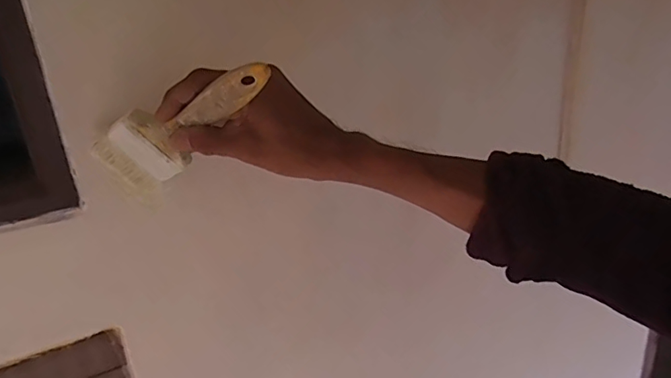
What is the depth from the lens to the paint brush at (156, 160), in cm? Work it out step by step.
Edges: (259, 62), (130, 196)
Actual size parallel to the image plane ≈ 14.3 cm
Size in the image = √((259 - 130)² + (196 - 62)²) = 186 px
Focal length ≈ 480 px
Depth = focal length × actual size / size in the image = 480 × 14.3 / 186 = 36.9 cm
